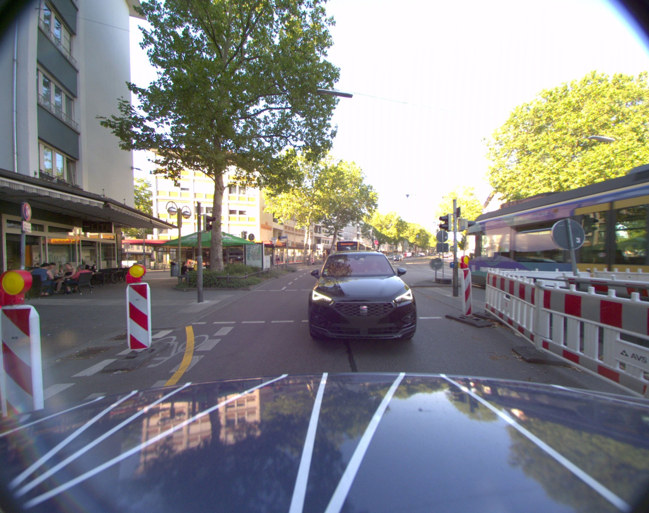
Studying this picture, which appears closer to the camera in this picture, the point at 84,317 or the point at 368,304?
the point at 368,304

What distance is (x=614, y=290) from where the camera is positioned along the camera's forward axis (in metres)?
4.63

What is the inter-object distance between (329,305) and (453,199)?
6243 centimetres

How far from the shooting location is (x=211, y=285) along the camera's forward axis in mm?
10175

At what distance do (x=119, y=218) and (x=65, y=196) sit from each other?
5.09 m

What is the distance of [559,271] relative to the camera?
20.8 feet

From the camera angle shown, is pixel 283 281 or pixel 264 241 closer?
pixel 283 281

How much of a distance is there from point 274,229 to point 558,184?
37328 millimetres

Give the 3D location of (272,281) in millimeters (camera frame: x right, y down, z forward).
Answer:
(-3262, 1363, 13850)

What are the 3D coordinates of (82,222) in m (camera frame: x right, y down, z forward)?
(-12.72, -1.91, 11.91)

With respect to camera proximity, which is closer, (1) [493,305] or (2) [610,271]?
(1) [493,305]

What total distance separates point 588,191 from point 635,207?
50.4 inches

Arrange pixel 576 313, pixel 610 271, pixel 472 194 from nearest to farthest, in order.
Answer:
pixel 576 313 < pixel 610 271 < pixel 472 194

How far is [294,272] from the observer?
20942 mm

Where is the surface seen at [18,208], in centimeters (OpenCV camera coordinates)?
(-684, -114, 508)

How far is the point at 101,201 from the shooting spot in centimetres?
836

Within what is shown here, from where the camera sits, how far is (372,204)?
40.8 m

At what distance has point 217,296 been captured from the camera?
9469mm

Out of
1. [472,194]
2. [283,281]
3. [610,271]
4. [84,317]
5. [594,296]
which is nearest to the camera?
[594,296]

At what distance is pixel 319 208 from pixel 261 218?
9054 millimetres

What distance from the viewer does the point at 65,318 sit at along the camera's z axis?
6145mm

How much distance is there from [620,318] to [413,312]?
2.03 metres

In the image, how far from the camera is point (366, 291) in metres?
3.96
